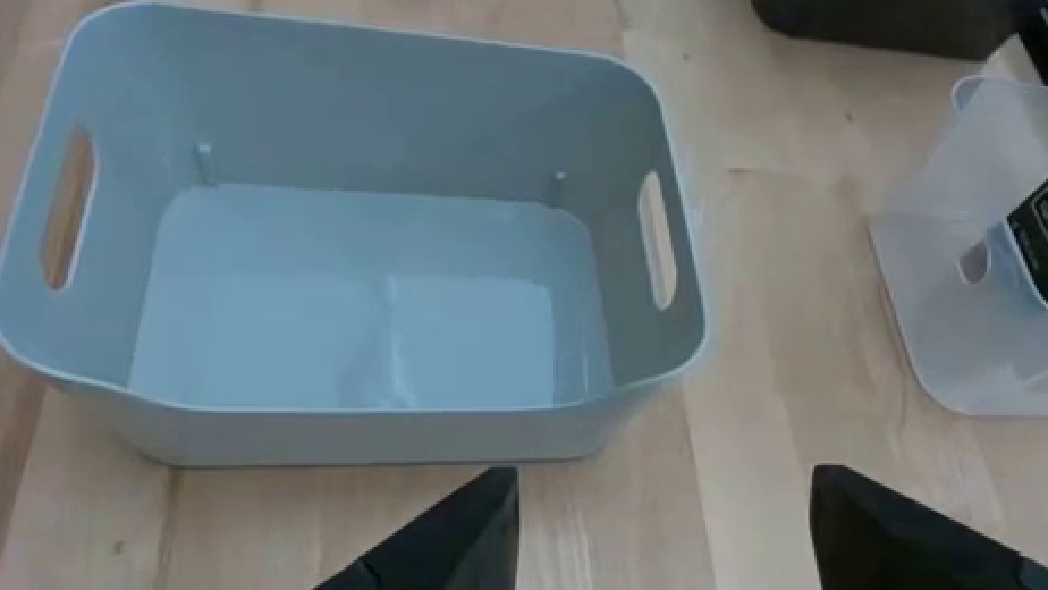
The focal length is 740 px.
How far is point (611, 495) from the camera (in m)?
0.28
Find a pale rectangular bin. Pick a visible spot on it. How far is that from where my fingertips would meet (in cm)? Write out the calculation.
Where the fingertips would meet: pixel (664, 493), depth ≈ 10.9 cm
Pale rectangular bin: pixel (352, 228), depth ≈ 30.8 cm
Ahead = object depth - fingertip depth = 30.8 - 10.9 = 19.9 cm
Right of the fingertips ≈ -11.1 cm
Down from the fingertips ≈ -7.7 cm
Distance = sqrt(ahead^2 + right^2 + down^2) = sqrt(19.9^2 + (-11.1)^2 + (-7.7)^2) = 24.1 cm
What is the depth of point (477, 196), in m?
0.33
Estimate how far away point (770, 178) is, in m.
0.39
